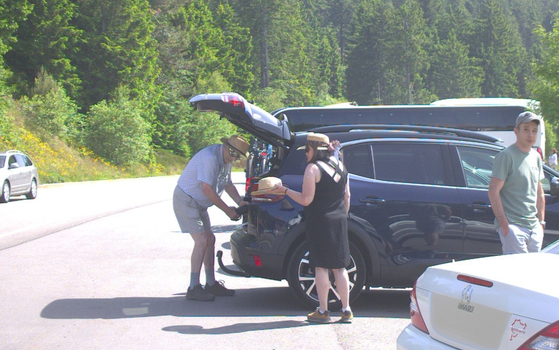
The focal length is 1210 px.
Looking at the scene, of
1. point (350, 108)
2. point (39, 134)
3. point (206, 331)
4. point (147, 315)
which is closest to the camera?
point (206, 331)

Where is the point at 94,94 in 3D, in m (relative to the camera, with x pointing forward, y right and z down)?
(79.01, -12.07, -5.22)

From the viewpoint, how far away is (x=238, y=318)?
10.5m

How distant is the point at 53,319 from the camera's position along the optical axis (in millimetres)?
10388

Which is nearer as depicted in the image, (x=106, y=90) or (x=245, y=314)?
(x=245, y=314)

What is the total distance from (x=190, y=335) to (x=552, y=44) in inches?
714

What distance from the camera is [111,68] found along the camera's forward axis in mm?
80036

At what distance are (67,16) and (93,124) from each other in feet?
28.3

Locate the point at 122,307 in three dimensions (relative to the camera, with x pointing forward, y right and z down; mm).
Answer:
(11077, -1438, 1205)

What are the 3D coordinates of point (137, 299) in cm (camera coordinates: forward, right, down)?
(1167, -137, 119)

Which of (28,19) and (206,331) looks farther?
(28,19)

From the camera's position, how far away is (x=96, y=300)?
11608mm

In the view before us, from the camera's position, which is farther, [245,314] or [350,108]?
[350,108]

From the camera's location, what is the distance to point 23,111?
66.4 m

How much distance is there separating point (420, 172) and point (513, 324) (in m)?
6.89

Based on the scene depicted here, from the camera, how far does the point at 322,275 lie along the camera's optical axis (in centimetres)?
998

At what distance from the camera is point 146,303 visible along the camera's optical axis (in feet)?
37.2

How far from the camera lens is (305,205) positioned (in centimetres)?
991

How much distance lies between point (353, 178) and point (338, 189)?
0.18 m

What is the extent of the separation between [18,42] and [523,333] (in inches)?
2840

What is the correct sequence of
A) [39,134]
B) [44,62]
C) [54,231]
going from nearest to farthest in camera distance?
[54,231] → [39,134] → [44,62]

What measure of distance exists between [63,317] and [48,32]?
68345 mm

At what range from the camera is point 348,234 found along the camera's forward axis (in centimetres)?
1000
